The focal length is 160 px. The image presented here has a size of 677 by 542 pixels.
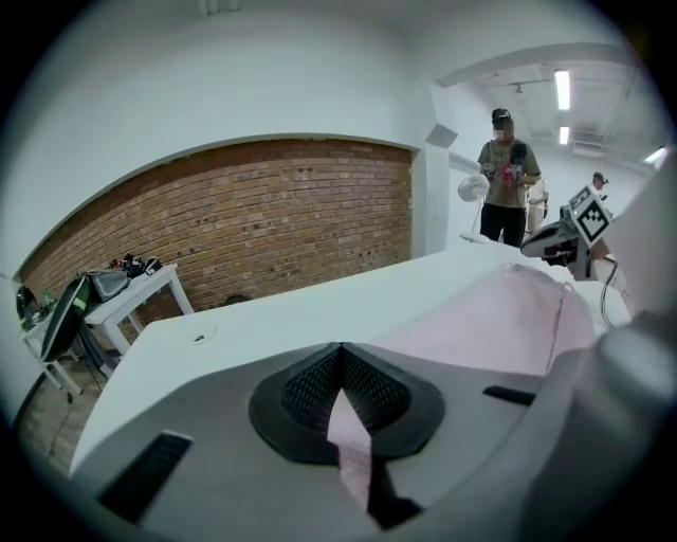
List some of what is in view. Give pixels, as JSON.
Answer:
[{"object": "person", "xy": [507, 175]}]

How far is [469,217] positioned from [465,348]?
9.734 ft

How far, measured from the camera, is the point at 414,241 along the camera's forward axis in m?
1.688

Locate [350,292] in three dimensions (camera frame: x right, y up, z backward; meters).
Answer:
(0.021, -0.047, -0.295)

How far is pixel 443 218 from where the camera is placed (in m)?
1.561

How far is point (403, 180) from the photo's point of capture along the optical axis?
1.440m

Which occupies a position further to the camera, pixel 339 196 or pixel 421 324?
pixel 339 196

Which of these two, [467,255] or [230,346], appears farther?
[467,255]

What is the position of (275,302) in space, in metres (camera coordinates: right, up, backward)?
(-0.123, -0.067, -0.291)

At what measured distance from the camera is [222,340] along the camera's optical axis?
0.206m

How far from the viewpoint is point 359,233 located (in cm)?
141.8

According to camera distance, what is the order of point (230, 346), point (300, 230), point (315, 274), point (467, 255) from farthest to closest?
point (315, 274)
point (300, 230)
point (467, 255)
point (230, 346)

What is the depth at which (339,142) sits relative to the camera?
42.47 inches

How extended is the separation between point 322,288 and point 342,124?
4.059ft

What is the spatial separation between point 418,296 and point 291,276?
1149 mm

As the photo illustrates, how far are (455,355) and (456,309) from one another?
3.62 inches

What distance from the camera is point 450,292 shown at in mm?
255

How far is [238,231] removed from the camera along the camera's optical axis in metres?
1.005
